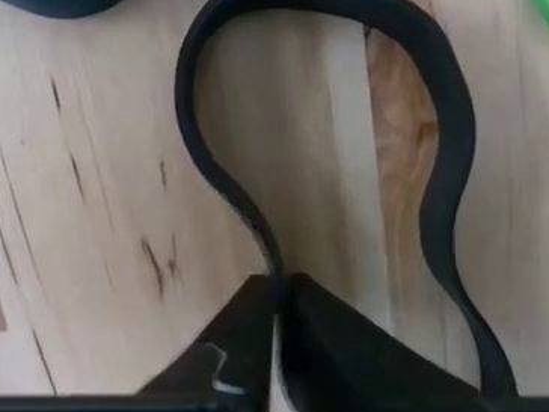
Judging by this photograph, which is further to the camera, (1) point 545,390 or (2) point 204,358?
(1) point 545,390

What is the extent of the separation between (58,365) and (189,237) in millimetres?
44

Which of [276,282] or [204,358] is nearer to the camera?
[204,358]

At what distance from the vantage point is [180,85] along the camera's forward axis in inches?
3.64

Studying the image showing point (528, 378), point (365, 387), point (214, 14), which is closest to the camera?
point (365, 387)

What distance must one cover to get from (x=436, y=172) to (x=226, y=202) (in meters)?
0.043

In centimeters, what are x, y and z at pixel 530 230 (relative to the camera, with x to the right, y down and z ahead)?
(5.3, 0.5, 10.5)

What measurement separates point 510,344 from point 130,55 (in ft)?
0.335

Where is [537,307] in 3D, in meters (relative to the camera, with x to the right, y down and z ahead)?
(0.057, 0.022, 0.109)

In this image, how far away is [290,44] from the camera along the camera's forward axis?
9.4 cm

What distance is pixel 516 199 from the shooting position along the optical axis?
103 mm

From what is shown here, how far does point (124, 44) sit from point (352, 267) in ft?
0.212

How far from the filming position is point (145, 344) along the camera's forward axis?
0.108 meters

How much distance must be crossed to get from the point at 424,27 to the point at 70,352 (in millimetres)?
100

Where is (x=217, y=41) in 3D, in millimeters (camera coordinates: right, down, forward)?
(-11, -32, 94)

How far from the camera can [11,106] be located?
0.308 ft

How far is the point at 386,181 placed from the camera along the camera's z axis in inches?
3.98

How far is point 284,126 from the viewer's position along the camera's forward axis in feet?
0.320

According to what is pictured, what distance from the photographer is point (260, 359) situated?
6.7cm

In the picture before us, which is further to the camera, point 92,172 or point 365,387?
point 92,172

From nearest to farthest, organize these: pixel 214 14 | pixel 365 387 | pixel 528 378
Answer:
pixel 365 387 < pixel 214 14 < pixel 528 378

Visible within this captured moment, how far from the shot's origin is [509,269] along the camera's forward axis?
4.21 inches

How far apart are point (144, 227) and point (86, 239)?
0.013 metres
